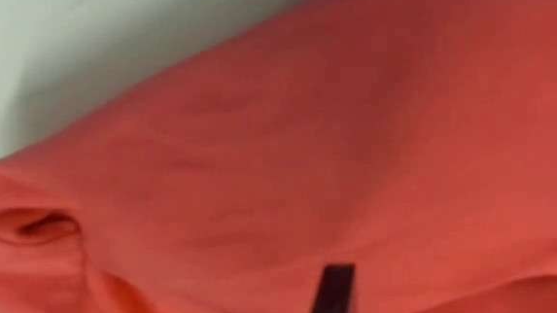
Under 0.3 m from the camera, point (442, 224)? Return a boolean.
true
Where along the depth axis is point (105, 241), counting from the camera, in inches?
8.7 in, roughly.
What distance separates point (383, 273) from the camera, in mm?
187 mm.
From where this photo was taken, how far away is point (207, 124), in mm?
It's roughly 195 mm from the lens.
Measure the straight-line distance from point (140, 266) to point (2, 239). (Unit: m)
roughly 0.047 m
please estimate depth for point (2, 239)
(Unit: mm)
234 mm, roughly.
